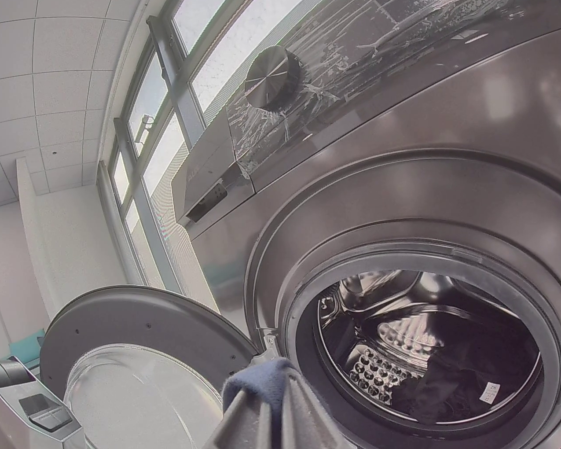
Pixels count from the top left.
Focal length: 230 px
Which is the closer of the two, pixel (371,376) or pixel (208,202)? Tell me briefly.
Pixel (208,202), it seems.

Measure how far pixel (119,274) and pixel (97,250) are from each other. Tell me briefly.
It's about 541 mm.

Compare the depth of pixel (381,366) and pixel (97,250); which is closer to the camera? Tell me briefly.
Pixel (381,366), I think.

Give the 3D distance separating pixel (208,202) and pixel (416,346). Tell me briefly.
Estimated: 538 mm.

what is distance of pixel (74,292) to the camera
Tell me briefly.
2569 mm from the camera.

What's the distance to pixel (416,346) from the camera position? Tell me briefly.
Looks like 444 mm.

Give me the range from the camera to pixel (119,274). Tell me briefly.
Its depth is about 3205 mm.

